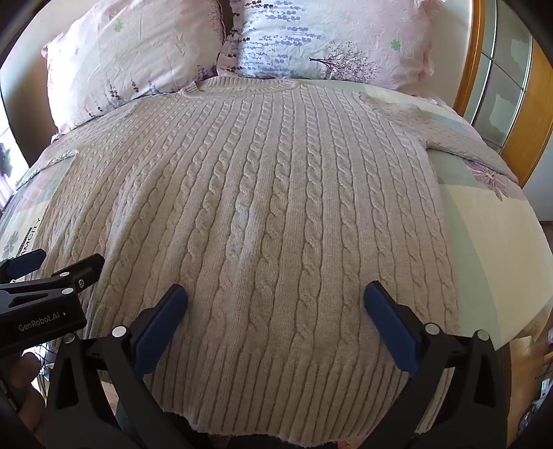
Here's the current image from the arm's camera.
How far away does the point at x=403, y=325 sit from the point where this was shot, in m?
0.064 meters
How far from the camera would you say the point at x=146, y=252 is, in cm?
11.5 centimeters
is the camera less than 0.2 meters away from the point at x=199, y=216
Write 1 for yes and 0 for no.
1
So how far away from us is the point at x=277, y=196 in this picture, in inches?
5.5 inches
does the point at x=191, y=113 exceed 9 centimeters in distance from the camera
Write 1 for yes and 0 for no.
1
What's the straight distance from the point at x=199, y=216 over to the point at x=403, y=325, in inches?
5.0 inches
